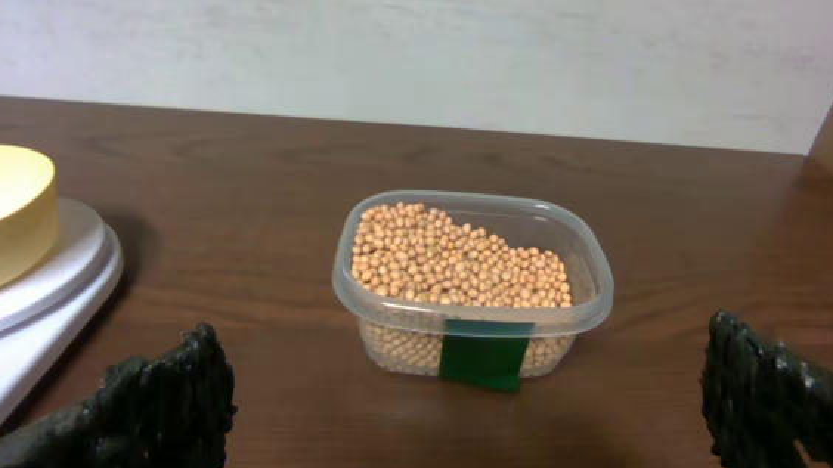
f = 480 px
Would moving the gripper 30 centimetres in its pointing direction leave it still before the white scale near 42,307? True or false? False
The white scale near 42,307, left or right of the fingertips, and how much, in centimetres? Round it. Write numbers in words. Left by twenty-four centimetres
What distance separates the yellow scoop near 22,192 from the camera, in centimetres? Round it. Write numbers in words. Twenty-eight centimetres
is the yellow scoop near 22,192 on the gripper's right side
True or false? False
